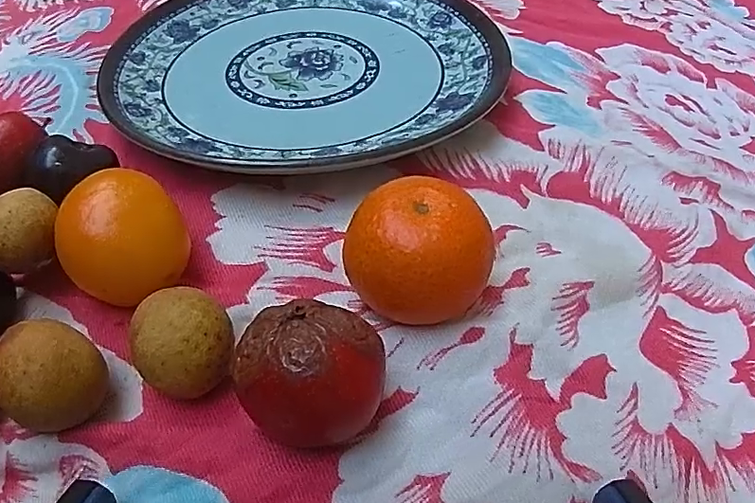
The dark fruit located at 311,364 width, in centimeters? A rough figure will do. 3 centimeters
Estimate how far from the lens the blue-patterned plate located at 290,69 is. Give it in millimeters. 200 millimeters
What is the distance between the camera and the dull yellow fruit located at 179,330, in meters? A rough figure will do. 0.12 meters
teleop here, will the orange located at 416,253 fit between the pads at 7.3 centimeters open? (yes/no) Yes
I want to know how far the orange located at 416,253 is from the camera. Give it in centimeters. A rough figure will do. 12 centimeters
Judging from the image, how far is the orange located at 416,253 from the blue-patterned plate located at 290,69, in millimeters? 117 millimeters
